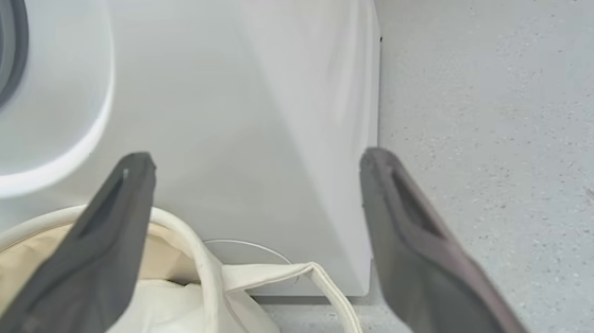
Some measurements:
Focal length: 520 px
**depth check: the spot at pixel (369, 301) vs the spot at pixel (376, 93), which is farther
Tell me briefly.**
Probably the spot at pixel (376, 93).

**The spot at pixel (400, 238) and the spot at pixel (469, 83): distance? Answer in a sentence.**
It's about 69.2cm.

**Check: the spot at pixel (400, 238) nearer than 6cm to camera? Reply YES or NO.**
NO

**Camera distance of the spot at pixel (469, 83)? Tell me briefly.**
About 73.1cm.

**So is the spot at pixel (374, 49) further from the camera than 50cm, would you say? Reply YES or NO.**
YES

